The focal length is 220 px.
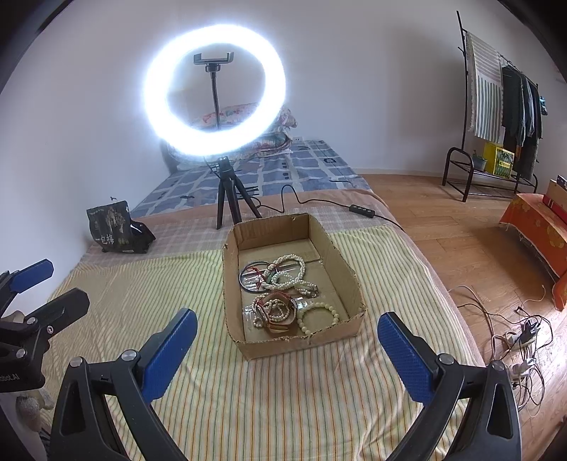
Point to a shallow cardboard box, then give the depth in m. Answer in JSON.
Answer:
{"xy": [301, 346], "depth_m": 0.253}

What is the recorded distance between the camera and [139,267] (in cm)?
44.2

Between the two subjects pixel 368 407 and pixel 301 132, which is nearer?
pixel 368 407

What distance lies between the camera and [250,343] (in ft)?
0.725

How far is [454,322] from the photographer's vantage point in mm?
262

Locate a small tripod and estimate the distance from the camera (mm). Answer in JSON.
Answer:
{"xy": [230, 199], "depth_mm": 448}

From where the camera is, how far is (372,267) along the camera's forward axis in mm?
381

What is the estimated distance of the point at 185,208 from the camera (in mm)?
701

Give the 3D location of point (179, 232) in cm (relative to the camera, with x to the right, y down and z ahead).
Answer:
(-29.6, -4.1, 55.6)

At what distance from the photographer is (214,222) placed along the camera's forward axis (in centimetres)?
57.7

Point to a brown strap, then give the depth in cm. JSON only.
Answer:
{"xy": [276, 312], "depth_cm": 32.1}

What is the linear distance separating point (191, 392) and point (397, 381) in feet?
0.882

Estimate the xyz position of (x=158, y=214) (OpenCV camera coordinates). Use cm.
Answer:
(-43.8, -11.2, 66.0)

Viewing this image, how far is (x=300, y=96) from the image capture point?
1.352 meters

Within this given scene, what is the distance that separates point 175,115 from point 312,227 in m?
1.398

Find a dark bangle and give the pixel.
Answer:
[248,280]

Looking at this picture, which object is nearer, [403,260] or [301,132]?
[403,260]

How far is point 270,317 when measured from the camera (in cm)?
30.9

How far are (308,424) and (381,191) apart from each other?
1.549 metres

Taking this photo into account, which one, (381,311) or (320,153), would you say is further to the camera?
(320,153)

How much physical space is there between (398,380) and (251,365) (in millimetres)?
195

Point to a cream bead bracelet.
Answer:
(317, 316)
